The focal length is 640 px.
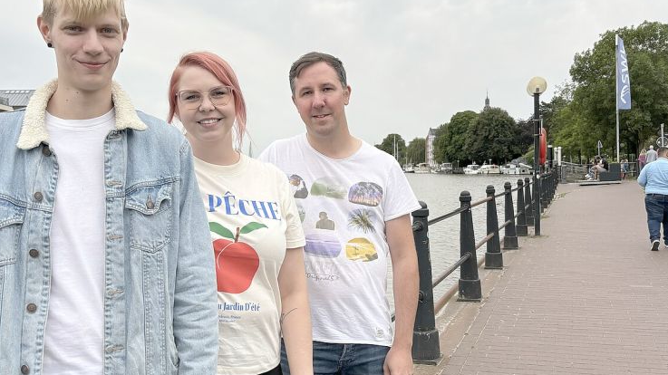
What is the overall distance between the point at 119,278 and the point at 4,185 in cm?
30

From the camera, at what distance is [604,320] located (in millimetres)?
6050

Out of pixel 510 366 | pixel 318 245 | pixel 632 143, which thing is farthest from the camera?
pixel 632 143

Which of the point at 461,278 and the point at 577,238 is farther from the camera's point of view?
the point at 577,238

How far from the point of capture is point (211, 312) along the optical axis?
1.49 m

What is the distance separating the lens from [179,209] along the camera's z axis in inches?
58.3

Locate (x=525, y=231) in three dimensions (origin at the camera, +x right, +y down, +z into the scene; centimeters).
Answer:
(375, 86, 1275)

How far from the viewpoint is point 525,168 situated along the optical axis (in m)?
74.2

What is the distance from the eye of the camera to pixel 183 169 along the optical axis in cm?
149

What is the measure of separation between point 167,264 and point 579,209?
19.6 m

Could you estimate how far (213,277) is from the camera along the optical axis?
1.51 m

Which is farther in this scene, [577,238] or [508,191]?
[577,238]

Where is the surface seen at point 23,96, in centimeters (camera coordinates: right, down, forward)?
(-3852, -1128, 7835)

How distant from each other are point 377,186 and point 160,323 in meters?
1.07

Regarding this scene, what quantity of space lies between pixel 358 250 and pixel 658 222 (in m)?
10.1

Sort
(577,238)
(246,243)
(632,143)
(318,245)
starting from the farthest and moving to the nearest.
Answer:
(632,143), (577,238), (318,245), (246,243)

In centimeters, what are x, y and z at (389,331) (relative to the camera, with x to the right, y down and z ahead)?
(20, 52, 234)

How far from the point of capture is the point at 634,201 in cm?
2215

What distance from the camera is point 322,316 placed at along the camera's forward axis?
2.23 m

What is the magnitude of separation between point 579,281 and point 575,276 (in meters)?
0.33

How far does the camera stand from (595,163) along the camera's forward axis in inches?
1988

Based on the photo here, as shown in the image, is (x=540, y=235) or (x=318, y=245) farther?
(x=540, y=235)

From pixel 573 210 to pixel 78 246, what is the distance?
1938 centimetres
